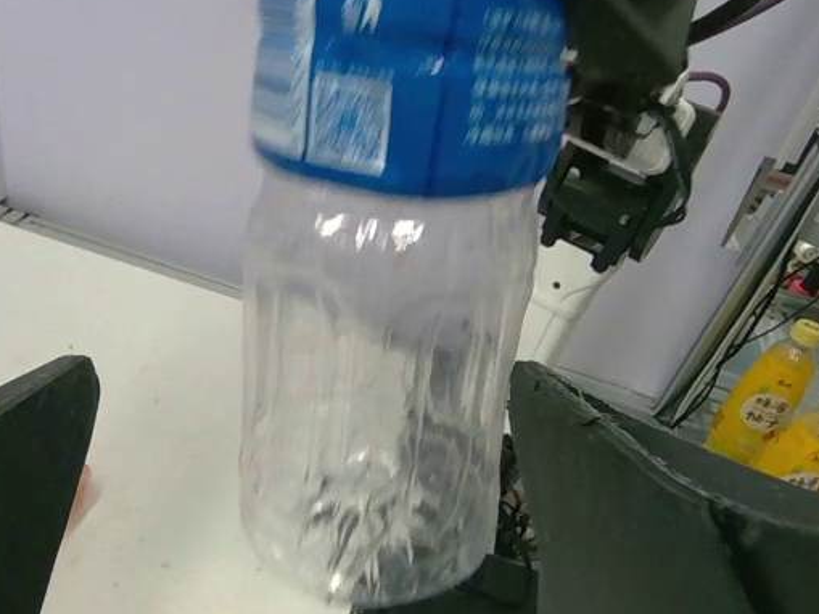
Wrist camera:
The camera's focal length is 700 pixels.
1. how far in front of the tool tip is the blue label at (411, 82), along the approach
Answer in millimeters.
About 10 mm along the axis.
2. how much left or right till im lined up with the blue label at (411, 82)
Answer in millimeters.
Should be 18 mm to the right.
